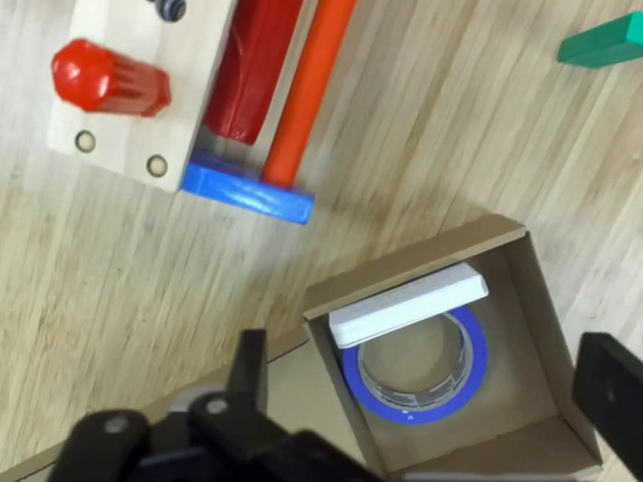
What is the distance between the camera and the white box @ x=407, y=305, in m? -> 0.329 m
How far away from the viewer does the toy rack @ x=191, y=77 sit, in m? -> 0.278 m
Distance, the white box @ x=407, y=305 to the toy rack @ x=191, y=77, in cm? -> 16.9 cm
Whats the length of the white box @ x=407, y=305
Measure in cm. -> 9.2 cm
